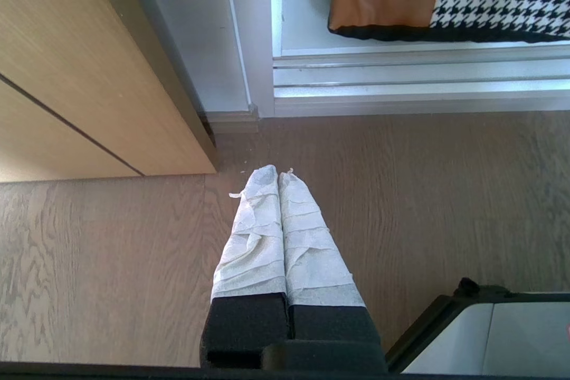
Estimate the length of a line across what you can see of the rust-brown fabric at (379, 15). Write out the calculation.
Actual size ≈ 17.3 cm
Edges: (330, 15), (431, 15)
Size in the image = 431 − 330 = 101 px
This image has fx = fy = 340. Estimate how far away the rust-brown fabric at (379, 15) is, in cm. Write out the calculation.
Depth = focal length × actual size / size in the image = 340 × 17.3 / 101 = 58.2 cm
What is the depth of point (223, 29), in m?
0.458
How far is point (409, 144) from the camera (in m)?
0.699
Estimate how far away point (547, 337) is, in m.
0.382
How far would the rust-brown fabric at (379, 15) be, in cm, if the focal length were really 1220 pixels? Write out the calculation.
Depth = focal length × actual size / size in the image = 1220 × 17.3 / 101 = 209.0 cm
